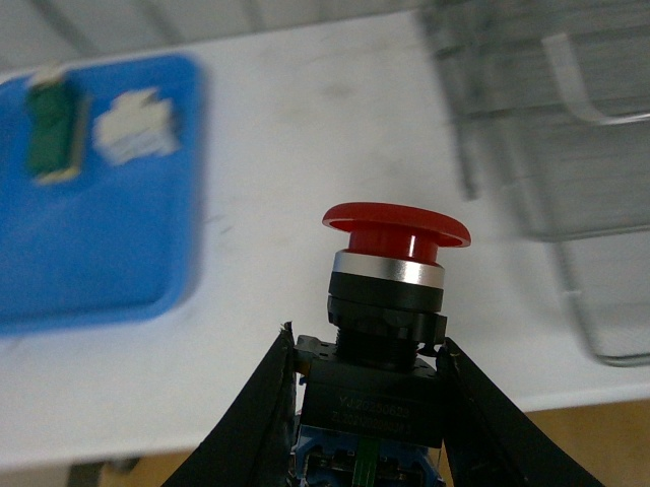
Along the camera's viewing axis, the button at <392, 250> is 3.4 in out.
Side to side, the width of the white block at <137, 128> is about 3.1 in.
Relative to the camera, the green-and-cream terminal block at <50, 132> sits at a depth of 17.3 in.
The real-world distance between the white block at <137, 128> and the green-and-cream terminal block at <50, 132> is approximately 4.4 in.
